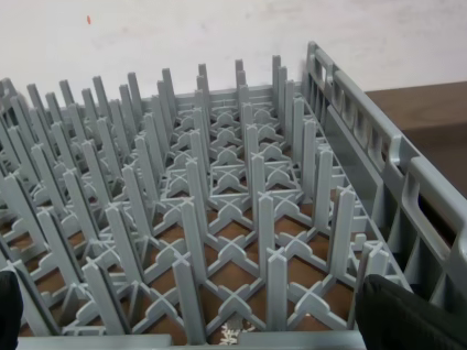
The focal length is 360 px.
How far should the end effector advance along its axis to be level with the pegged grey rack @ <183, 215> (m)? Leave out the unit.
0.145

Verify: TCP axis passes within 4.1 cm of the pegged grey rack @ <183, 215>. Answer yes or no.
No.

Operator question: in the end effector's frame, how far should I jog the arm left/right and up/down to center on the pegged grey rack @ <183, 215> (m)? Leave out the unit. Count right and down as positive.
-0.004, 0.073

